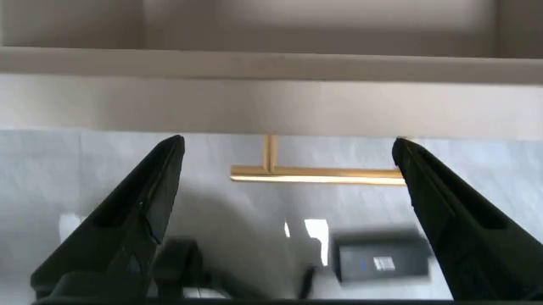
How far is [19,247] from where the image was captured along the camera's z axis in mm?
677

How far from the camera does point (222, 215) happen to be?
666mm

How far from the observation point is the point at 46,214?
26.74 inches

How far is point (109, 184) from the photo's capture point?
0.679 m

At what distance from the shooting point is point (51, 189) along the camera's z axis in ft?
2.238

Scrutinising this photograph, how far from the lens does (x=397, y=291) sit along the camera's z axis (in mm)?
609

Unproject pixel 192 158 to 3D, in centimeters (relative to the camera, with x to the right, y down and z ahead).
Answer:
(-17.6, 1.6, 63.3)

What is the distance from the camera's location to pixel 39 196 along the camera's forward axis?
0.681 metres

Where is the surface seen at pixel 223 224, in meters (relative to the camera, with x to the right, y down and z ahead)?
(-0.110, 0.175, 0.669)

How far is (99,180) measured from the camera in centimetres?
68.5

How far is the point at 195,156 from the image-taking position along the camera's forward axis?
24.97 inches
